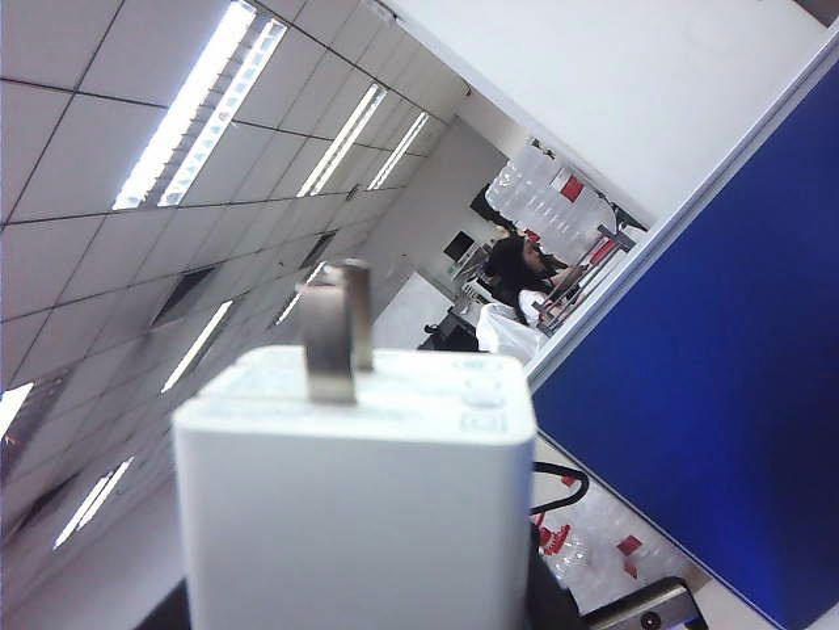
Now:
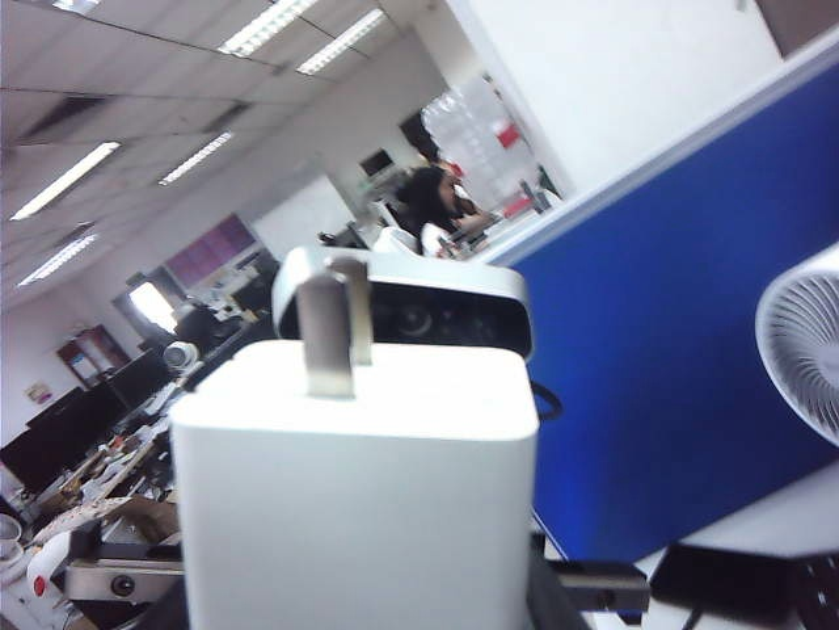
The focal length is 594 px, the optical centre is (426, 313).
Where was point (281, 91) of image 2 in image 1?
[357, 211]
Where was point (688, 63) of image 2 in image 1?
[729, 65]
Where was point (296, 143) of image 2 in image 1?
[382, 252]
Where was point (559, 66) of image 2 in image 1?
[600, 112]
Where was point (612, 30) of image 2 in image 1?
[642, 63]
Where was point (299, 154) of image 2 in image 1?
[387, 261]
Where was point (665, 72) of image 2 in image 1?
[708, 82]
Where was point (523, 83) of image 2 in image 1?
[570, 138]
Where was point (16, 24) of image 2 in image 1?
[129, 230]
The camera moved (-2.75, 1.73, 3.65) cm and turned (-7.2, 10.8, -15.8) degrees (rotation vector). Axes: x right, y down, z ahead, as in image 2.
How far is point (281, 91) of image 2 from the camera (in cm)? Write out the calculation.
In image 1: (357, 211)
Lens distortion: small
Without the rotation = (357, 211) rotated by (7.2, -10.8, 15.8) degrees = (281, 95)
Shift in y = 95 − 91 = 4 px, too small to triangulate
Depth ≈ 523.1 cm
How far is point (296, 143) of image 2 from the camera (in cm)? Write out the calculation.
In image 1: (382, 252)
Lens distortion: small
Without the rotation = (382, 252) rotated by (7.2, -10.8, 15.8) degrees = (296, 147)
Shift in y = 147 − 143 = 4 px, too small to triangulate
Depth ≈ 530.5 cm
